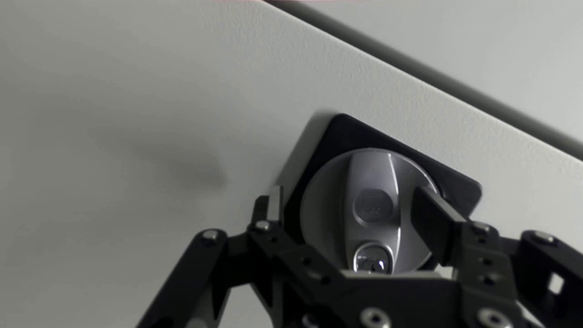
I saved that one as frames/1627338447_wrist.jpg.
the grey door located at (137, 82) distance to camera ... 176 millimeters
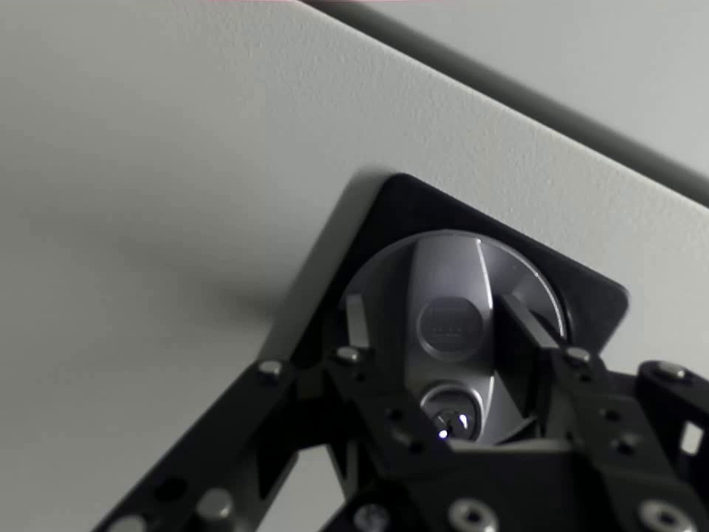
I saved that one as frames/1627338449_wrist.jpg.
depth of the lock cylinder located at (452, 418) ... 160 millimeters
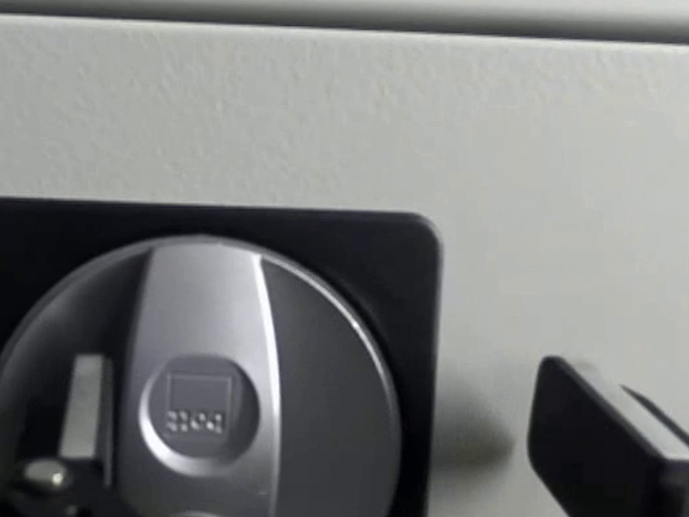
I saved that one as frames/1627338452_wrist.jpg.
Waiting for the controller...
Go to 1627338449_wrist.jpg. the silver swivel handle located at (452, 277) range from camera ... 162 millimeters
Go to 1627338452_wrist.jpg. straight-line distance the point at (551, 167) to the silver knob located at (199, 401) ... 78 millimeters
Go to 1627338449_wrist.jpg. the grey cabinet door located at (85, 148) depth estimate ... 168 millimeters
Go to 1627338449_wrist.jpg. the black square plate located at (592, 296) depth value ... 161 millimeters
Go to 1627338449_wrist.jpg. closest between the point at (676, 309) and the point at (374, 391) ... the point at (374, 391)
